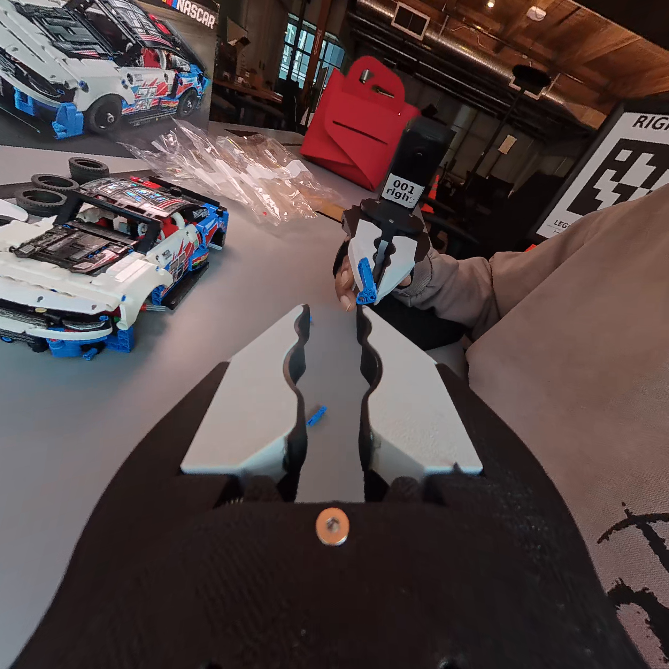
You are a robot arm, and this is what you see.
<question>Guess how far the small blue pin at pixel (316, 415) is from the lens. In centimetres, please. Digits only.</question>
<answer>23.5</answer>
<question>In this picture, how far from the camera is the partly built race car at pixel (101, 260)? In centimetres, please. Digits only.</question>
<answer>21.5</answer>
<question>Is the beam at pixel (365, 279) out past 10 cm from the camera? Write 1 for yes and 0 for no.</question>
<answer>1</answer>
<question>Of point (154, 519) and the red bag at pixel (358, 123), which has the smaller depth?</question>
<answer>point (154, 519)</answer>
